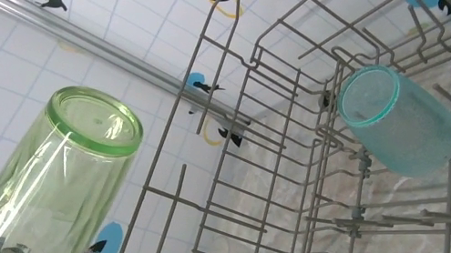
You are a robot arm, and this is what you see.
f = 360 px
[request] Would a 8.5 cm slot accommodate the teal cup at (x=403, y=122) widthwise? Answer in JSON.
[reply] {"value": true}
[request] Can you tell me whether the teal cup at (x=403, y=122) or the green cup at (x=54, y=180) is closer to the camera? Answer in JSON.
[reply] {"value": "green cup"}
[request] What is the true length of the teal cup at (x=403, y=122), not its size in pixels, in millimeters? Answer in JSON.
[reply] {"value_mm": 112}
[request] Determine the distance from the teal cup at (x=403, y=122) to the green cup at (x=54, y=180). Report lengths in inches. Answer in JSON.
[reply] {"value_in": 9.7}
